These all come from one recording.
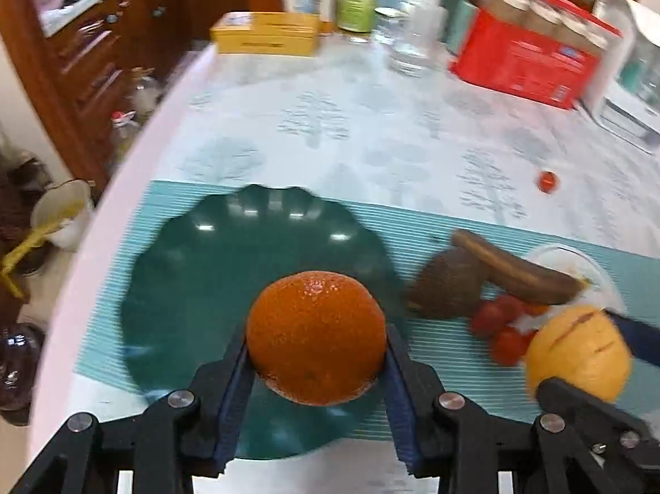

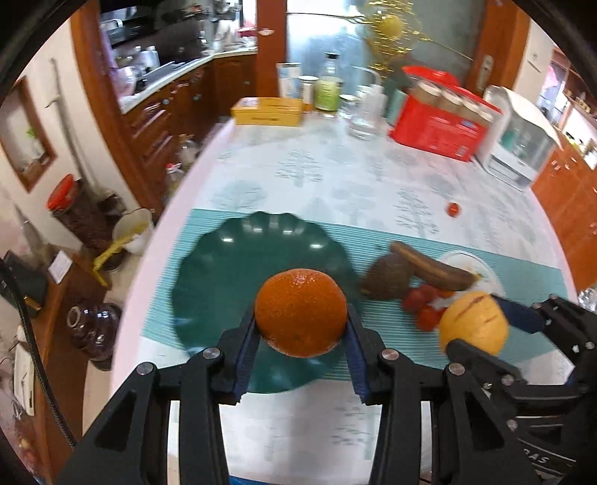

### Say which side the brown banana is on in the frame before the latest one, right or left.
right

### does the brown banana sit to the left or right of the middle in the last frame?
right

